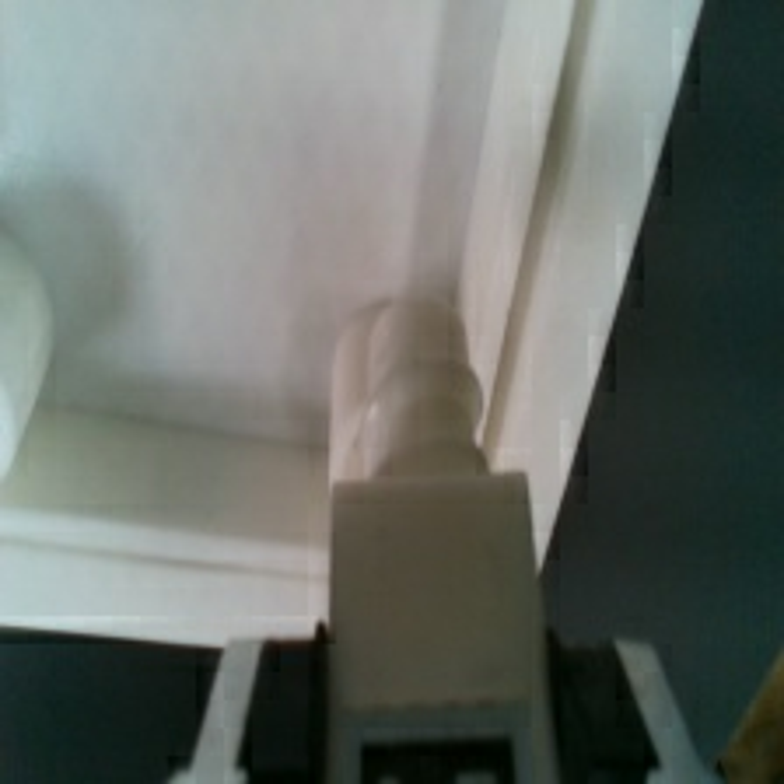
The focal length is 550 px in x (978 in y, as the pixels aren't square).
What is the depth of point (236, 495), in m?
0.174
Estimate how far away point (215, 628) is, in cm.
18.0
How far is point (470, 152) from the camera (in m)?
0.156
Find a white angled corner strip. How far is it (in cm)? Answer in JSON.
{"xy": [624, 57], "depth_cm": 12.2}
